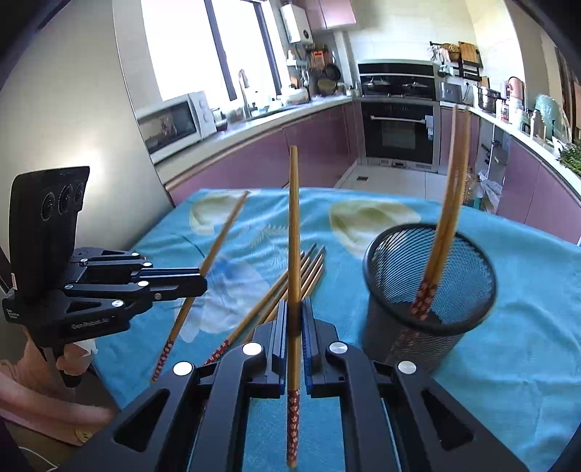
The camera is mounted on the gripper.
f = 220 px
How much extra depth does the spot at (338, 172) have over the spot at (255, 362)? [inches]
about 70.9 inches

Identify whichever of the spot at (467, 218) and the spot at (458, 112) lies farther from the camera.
the spot at (467, 218)

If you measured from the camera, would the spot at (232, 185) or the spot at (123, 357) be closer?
the spot at (123, 357)

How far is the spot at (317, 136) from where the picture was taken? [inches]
about 55.3 inches

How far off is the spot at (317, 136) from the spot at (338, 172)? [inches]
about 21.3 inches

